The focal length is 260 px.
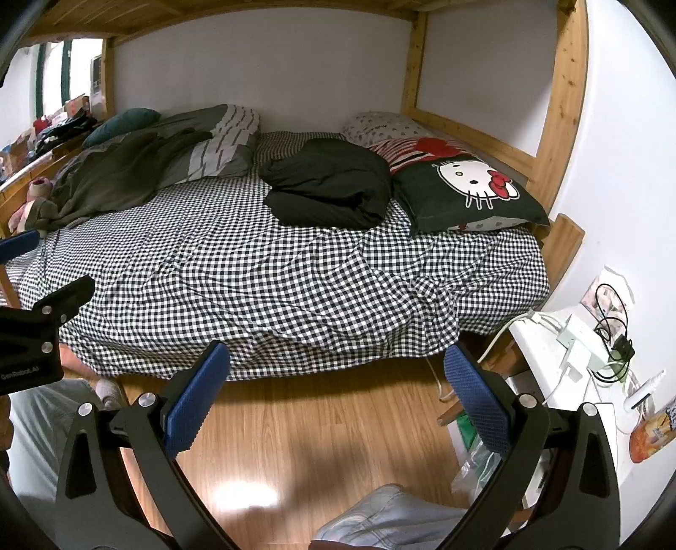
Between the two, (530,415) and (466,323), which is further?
(466,323)

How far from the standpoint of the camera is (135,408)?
0.062 metres

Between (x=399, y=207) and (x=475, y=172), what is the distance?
270 millimetres

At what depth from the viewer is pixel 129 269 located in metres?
0.484

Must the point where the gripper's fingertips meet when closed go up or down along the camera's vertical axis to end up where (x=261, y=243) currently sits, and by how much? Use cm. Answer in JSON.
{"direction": "up", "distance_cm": 10.6}

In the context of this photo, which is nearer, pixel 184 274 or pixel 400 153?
pixel 184 274

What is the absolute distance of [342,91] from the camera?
138.9cm

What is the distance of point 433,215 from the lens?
24.20 inches

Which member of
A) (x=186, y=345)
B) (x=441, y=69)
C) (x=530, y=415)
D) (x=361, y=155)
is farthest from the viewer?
(x=441, y=69)

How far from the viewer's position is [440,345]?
56.7 cm

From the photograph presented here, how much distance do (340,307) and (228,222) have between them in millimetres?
375

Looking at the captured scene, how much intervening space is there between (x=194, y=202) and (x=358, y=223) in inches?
21.57

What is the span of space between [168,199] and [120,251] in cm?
30.5

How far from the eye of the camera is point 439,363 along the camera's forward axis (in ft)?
3.135

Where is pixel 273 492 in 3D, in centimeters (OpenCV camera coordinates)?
(-19.8, 65.7, 56.2)

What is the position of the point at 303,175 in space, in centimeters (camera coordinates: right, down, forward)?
(-8.5, -24.3, 60.6)

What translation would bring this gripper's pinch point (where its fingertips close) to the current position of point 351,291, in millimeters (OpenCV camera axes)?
(26, -1, 412)

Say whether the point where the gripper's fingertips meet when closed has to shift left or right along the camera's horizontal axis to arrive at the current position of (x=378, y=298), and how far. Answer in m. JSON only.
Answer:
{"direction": "right", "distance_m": 0.083}

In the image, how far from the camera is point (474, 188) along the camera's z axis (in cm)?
62.1

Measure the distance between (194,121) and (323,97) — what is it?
2.699 feet

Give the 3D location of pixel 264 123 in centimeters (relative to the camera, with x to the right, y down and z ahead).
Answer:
(-48.4, -98.3, 144.5)

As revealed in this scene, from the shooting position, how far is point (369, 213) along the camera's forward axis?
59.2 centimetres

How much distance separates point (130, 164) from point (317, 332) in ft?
3.064

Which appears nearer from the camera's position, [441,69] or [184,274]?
[184,274]

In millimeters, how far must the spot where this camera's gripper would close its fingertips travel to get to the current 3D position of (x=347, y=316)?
404

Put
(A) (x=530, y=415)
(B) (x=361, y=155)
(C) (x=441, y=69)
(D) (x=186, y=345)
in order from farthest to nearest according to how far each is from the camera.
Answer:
(C) (x=441, y=69) > (B) (x=361, y=155) > (D) (x=186, y=345) > (A) (x=530, y=415)

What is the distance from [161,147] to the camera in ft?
2.561
